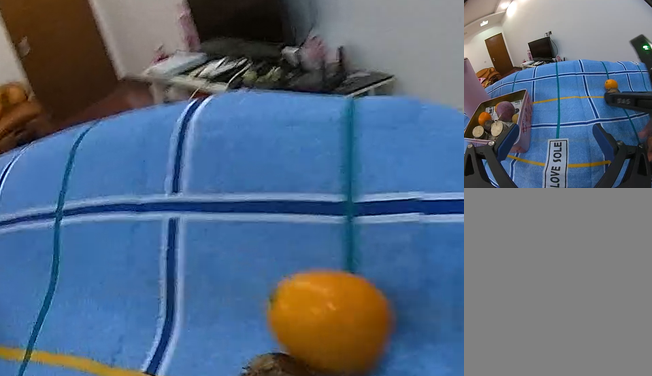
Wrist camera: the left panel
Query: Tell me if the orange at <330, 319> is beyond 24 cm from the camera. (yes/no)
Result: no
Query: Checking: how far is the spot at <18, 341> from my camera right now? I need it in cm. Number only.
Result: 19.4
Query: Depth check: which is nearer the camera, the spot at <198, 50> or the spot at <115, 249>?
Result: spot at <115, 249>
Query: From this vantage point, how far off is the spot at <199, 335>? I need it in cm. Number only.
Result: 15.9
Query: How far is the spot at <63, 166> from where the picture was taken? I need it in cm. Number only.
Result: 23.7
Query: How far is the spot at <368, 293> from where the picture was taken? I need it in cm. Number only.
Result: 12.2
